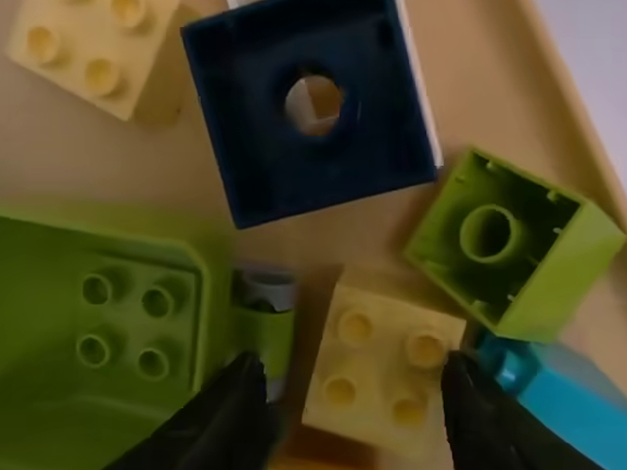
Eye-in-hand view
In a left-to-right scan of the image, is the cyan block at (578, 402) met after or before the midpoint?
After.
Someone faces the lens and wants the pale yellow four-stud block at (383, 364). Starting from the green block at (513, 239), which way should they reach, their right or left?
Right.
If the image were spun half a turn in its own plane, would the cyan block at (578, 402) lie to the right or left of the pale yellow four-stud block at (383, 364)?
Left.
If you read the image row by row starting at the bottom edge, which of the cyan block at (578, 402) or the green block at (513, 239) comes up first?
The cyan block.
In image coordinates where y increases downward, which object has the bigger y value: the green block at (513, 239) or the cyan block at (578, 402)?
The cyan block.
